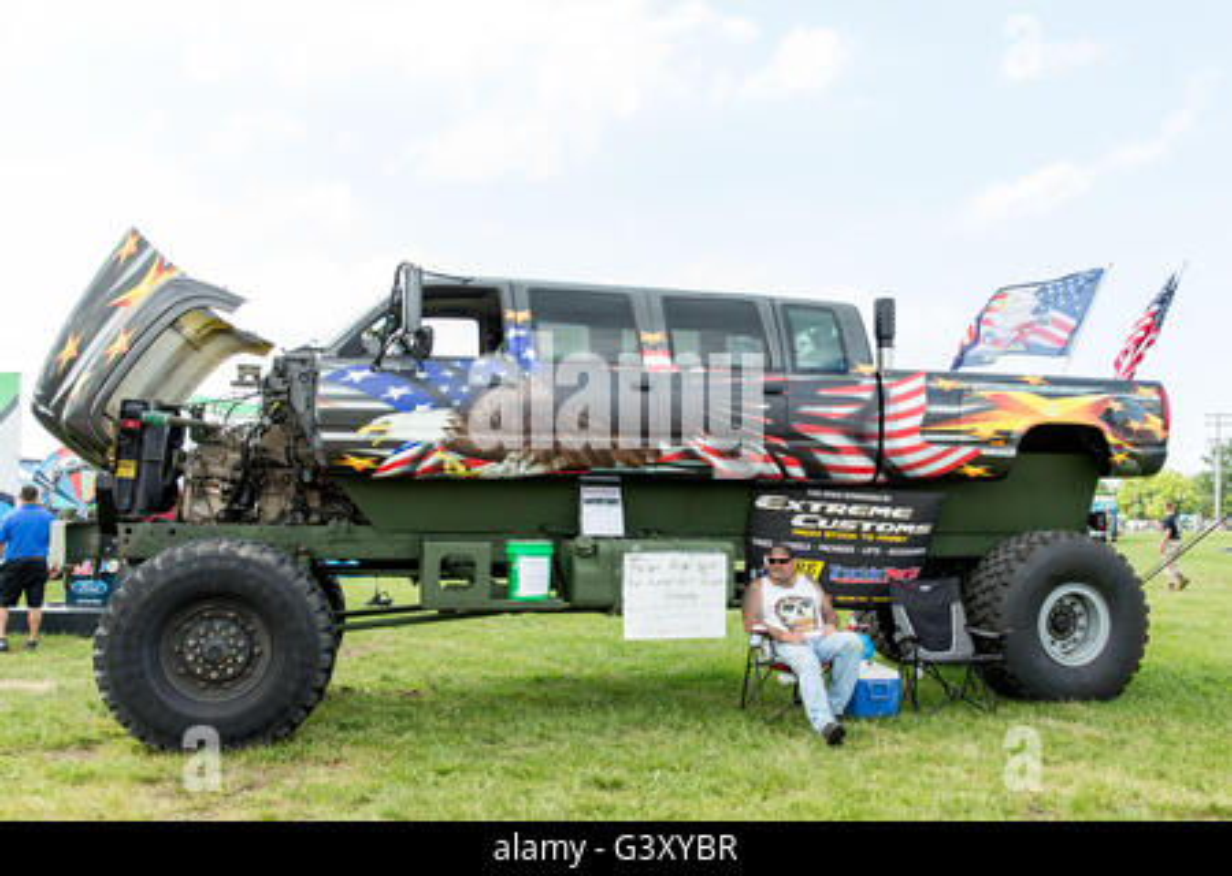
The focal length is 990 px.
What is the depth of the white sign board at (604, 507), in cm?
612.5
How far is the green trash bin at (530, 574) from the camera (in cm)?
596.5
